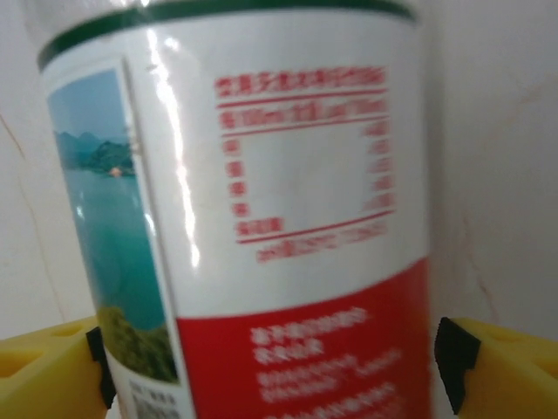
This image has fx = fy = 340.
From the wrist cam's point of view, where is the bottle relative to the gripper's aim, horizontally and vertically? You'd go 0.1 inches to the left and 1.5 inches up.
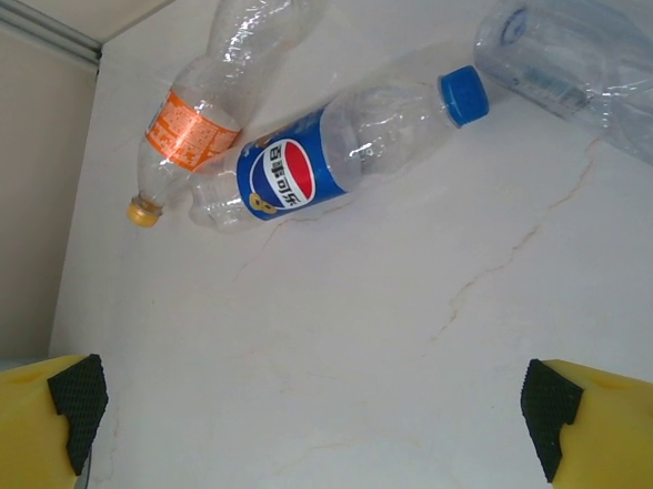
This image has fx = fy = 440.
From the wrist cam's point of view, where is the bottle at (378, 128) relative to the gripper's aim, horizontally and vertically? You'd go 1.6 inches to the right and 0.1 inches up.
